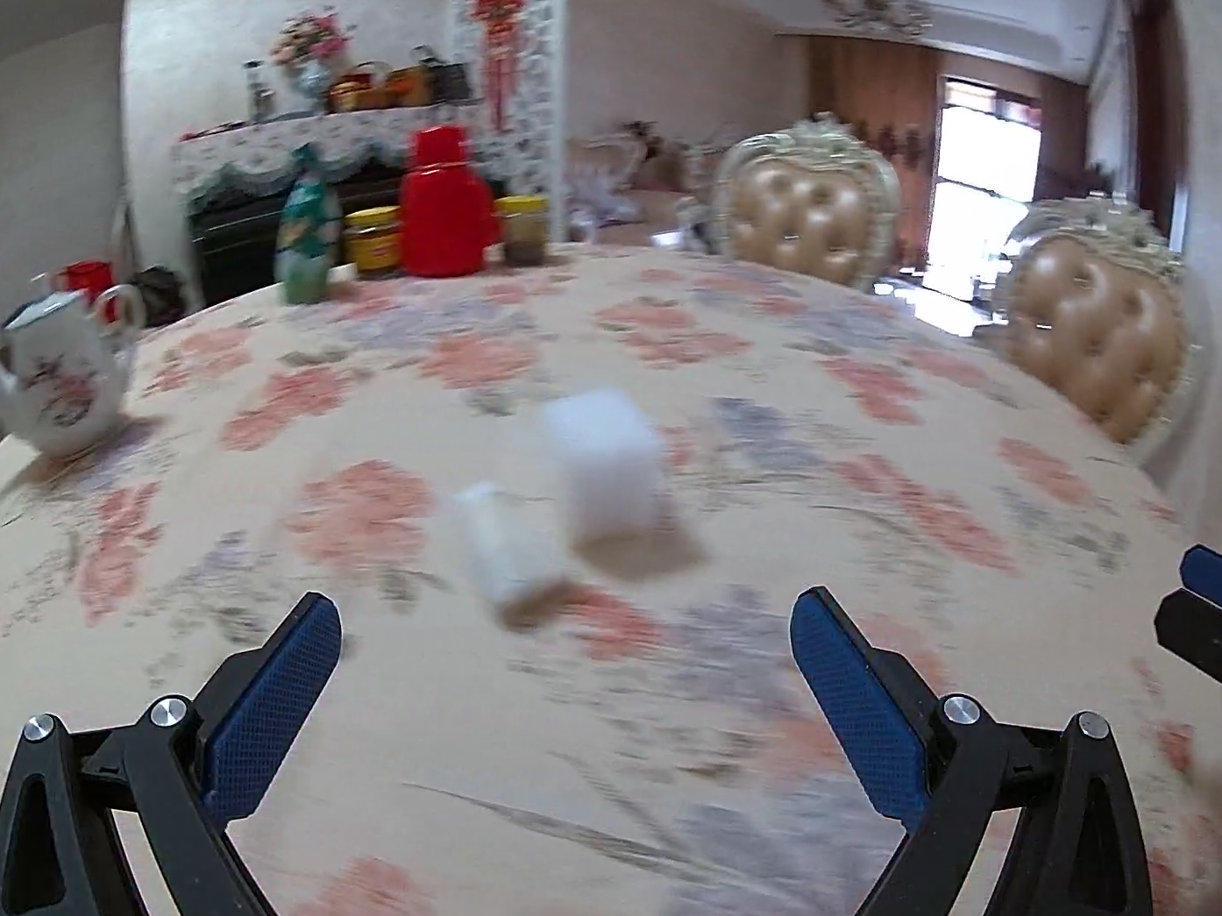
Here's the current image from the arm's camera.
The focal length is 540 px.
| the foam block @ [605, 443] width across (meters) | 0.053 |
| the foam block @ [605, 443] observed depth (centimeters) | 26.3 |
